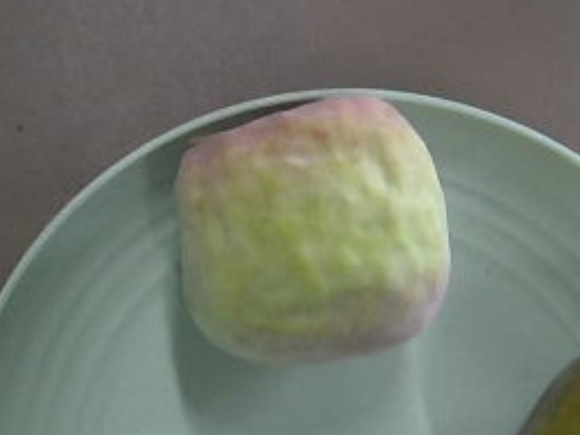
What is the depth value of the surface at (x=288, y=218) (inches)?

9.8 in

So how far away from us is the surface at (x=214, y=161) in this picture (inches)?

10.3 in

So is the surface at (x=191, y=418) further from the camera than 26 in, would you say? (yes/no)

no

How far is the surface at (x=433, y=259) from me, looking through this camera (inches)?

10.2 in

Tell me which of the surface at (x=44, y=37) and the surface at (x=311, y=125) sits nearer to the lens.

the surface at (x=311, y=125)

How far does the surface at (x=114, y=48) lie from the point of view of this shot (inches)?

13.3 in

